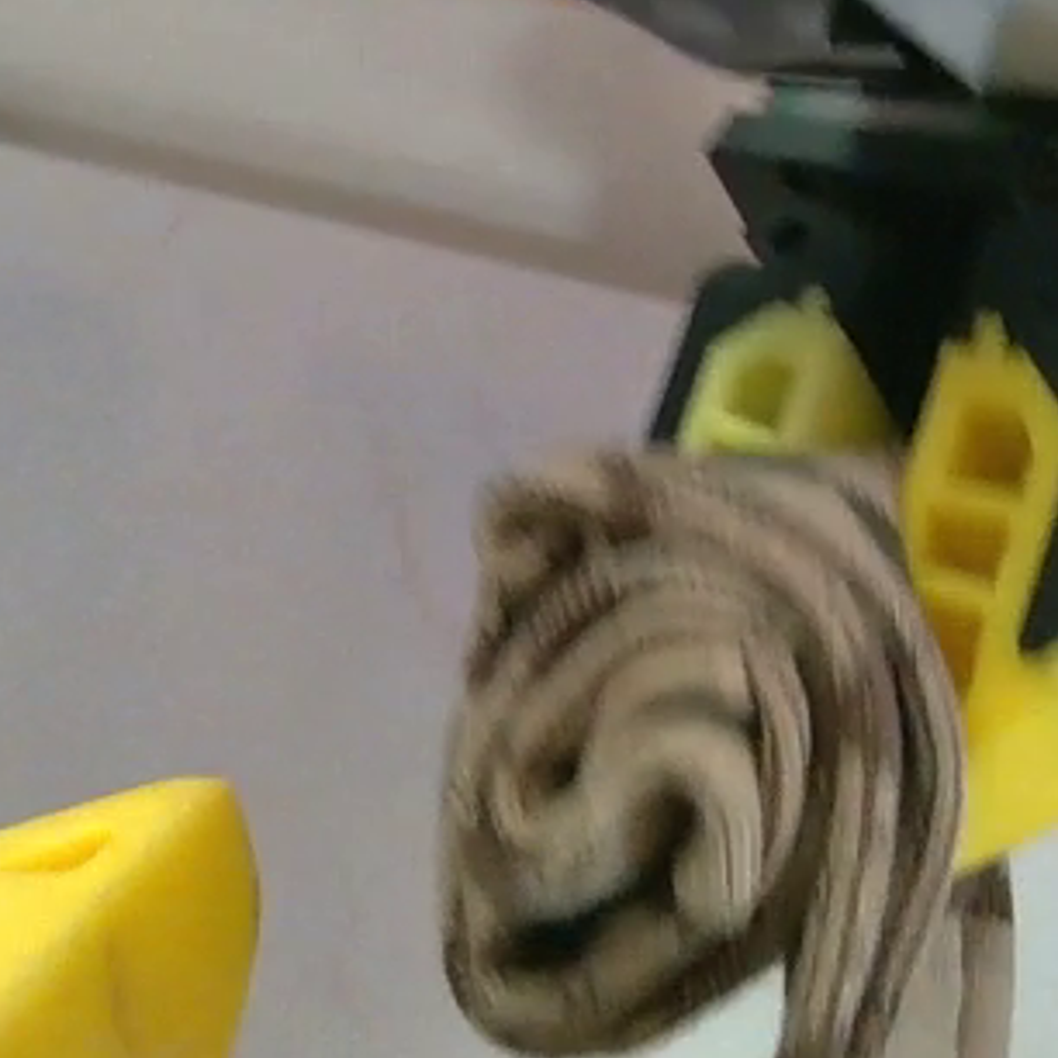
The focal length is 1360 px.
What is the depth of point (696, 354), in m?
0.191
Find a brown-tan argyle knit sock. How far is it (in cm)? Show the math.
Pixel: (707, 745)
Edges: (444, 814), (959, 814)
Span in pixels = 959 - 444 = 515 px
Actual span ≈ 4.8 cm
Depth = focal length · actual span / span in pixels = 1360 · 4.8 / 515 = 12.7 cm
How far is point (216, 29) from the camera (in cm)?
73.9
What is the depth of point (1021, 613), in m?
0.151
